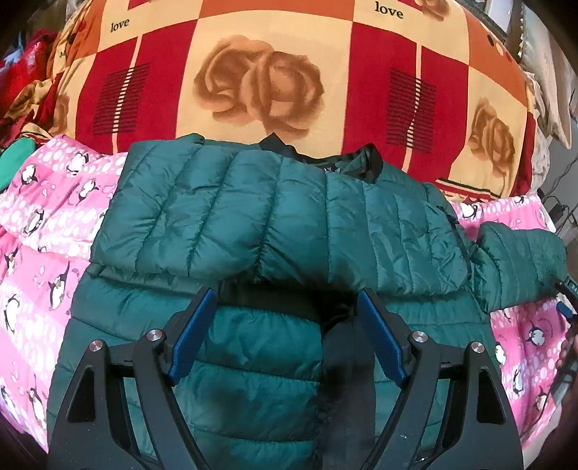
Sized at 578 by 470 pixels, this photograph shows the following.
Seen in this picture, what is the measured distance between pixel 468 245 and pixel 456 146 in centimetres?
21.0

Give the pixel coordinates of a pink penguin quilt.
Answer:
(43, 231)

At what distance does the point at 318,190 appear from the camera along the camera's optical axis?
21.4cm

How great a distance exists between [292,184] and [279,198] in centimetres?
2.4

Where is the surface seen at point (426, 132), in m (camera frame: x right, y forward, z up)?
(0.250, 0.309, 0.187)

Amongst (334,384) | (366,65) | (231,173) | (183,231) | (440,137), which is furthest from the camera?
(440,137)

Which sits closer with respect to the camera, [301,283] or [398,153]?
[301,283]

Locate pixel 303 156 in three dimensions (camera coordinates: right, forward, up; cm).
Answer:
(2.4, 29.9, 11.4)

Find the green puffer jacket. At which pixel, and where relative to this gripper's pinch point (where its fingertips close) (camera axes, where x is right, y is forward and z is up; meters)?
(274,231), offset (-0.009, 0.041, 0.039)

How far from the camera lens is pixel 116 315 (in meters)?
0.12

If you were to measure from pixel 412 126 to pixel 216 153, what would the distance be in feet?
1.06

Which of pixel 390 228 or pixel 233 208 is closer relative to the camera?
pixel 233 208

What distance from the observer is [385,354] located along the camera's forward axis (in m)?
0.07

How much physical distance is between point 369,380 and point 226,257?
140mm

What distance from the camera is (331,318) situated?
0.532ft

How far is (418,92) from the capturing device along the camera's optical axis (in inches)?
10.99

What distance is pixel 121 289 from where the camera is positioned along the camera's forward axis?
137mm

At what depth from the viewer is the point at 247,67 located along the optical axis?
26.5 cm

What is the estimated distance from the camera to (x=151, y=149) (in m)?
0.20
